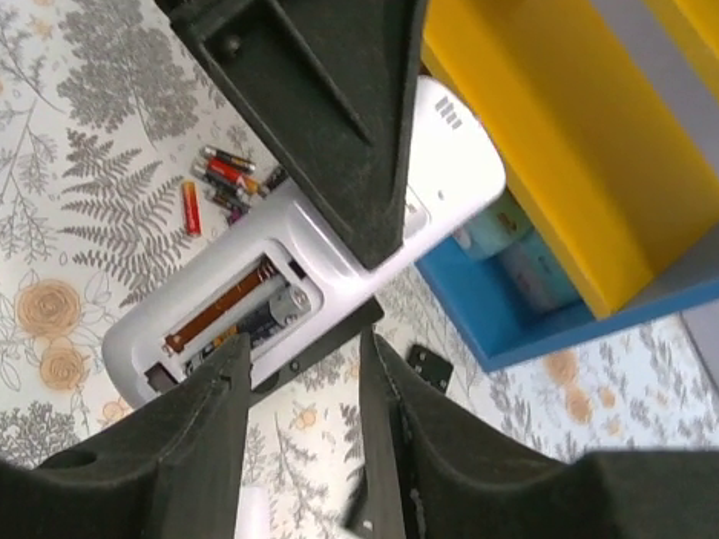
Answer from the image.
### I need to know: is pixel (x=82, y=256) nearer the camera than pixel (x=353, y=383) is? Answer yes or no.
Yes

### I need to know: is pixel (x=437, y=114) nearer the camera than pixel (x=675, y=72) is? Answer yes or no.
Yes

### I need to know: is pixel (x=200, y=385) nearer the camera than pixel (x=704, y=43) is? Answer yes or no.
Yes

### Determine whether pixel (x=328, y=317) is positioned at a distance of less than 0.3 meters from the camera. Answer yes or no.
Yes

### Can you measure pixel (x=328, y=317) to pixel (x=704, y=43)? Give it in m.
Around 0.239 meters

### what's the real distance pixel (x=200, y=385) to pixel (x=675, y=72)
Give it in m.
Around 0.615 meters

